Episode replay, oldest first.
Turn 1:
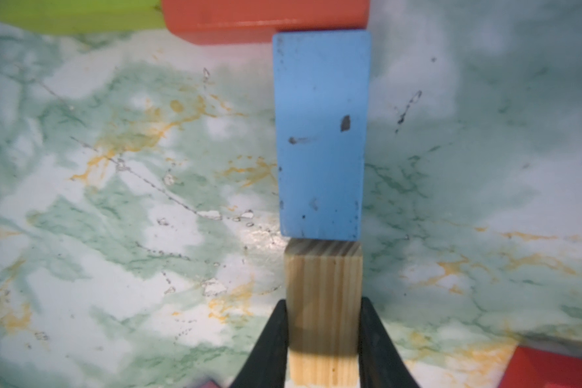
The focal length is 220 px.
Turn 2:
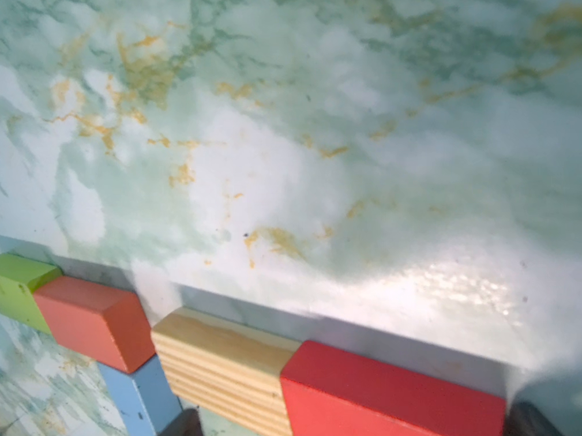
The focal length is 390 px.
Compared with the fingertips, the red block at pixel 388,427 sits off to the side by 1 centimetre right.
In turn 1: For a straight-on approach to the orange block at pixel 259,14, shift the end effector 2 centimetres left and 10 centimetres up.
